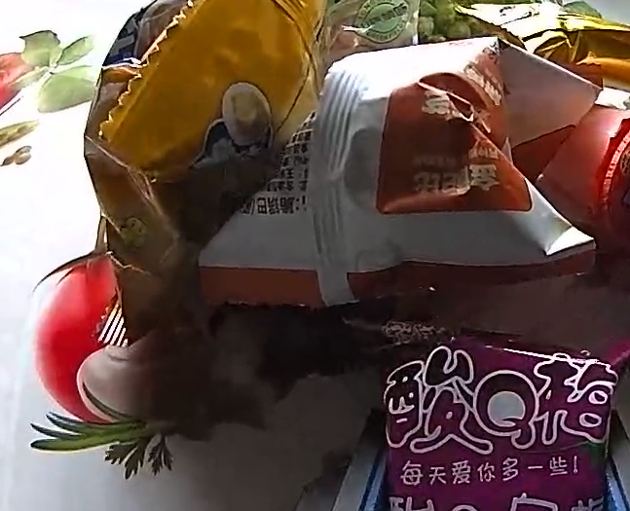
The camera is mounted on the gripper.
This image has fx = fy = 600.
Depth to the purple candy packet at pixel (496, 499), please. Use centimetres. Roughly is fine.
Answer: Roughly 9 centimetres.
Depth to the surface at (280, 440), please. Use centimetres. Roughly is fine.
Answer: Roughly 13 centimetres.
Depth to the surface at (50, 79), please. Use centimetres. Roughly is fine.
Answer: Roughly 25 centimetres.
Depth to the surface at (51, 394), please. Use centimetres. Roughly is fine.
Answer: Roughly 15 centimetres.
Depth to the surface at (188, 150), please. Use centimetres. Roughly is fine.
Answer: Roughly 11 centimetres.
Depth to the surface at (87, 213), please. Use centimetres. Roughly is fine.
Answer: Roughly 19 centimetres.
